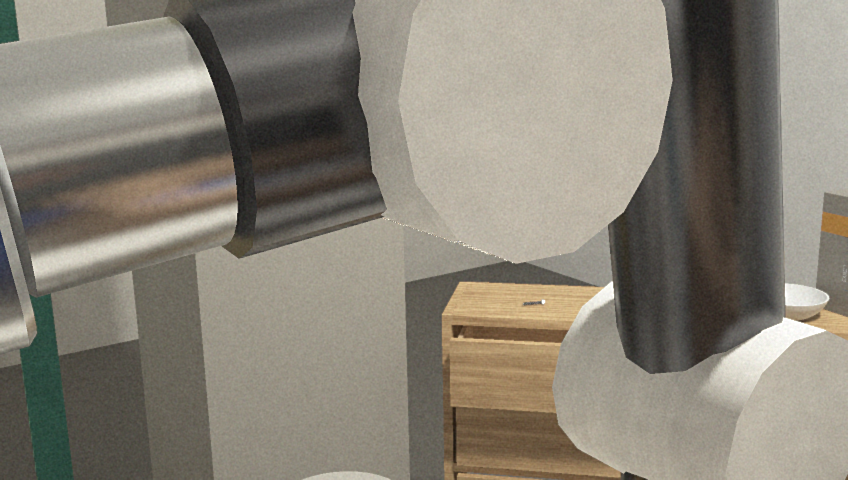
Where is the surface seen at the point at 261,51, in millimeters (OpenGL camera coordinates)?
(-37, 43, -213)

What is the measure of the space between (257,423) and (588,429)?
1.21 metres

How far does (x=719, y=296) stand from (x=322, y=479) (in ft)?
0.72

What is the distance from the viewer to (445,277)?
4.35m

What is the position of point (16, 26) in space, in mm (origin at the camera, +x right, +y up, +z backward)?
(-933, 489, -2150)

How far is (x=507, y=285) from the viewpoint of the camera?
1.79m

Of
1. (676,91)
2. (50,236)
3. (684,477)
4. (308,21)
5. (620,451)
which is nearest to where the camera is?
(50,236)

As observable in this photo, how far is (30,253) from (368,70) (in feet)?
0.28

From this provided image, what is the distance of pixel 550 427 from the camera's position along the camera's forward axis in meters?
1.63

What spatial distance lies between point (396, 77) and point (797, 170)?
3303 millimetres

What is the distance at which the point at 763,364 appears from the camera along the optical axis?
0.34 metres

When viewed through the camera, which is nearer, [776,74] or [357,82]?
[357,82]

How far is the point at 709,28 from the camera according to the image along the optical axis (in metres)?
0.32

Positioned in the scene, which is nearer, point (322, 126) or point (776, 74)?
point (322, 126)

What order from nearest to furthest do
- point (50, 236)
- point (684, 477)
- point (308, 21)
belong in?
point (50, 236), point (308, 21), point (684, 477)

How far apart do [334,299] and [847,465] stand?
1.22 meters

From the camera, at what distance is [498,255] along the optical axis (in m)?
0.23

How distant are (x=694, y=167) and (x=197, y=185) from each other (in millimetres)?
192

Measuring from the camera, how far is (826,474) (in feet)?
1.24

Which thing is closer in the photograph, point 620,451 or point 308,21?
point 308,21

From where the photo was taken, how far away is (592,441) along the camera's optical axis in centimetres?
40.4

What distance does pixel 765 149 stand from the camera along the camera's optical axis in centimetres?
33.8

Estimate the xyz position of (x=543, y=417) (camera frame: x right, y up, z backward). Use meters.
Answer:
(0.207, -0.307, -1.624)
